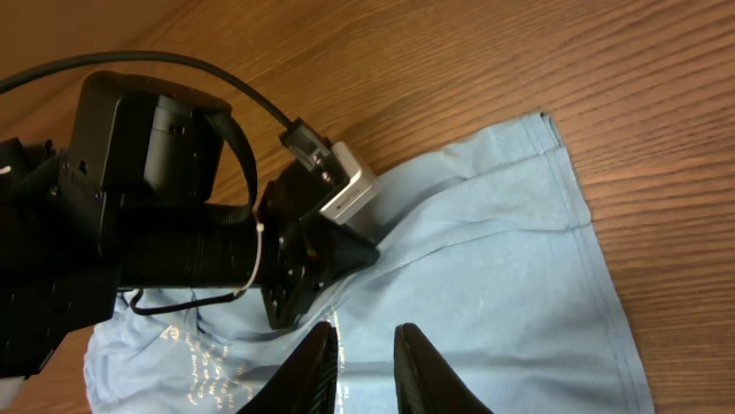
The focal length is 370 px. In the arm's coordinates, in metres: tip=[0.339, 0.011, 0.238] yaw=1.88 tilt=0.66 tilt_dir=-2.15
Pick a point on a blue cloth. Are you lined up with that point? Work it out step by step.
Blue cloth: at (488, 274)
Where the gripper would land if lowered straight down: (491, 265)
Error right in the image ≈ -0.003 m
Error up in the image ≈ -0.009 m
Image right, in the arm's axes = (cos(yaw), sin(yaw)) = (cos(1.88), sin(1.88)) = (-0.304, 0.953)
Image up, in the arm's axes = (-sin(yaw), cos(yaw)) = (-0.953, -0.304)
Move = error right · image right + error up · image up = -0.003 · (-0.304, 0.953) + (-0.009) · (-0.953, -0.304) = (0.009, 0.000) m
New position = tip + move = (0.339, 0.011) + (0.009, 0.000) = (0.348, 0.011) m
Length of the move = √(0.009² + 0.000²) = 0.009 m
Lined up (within 0.02 m)? 0.009 < 0.02, so yes
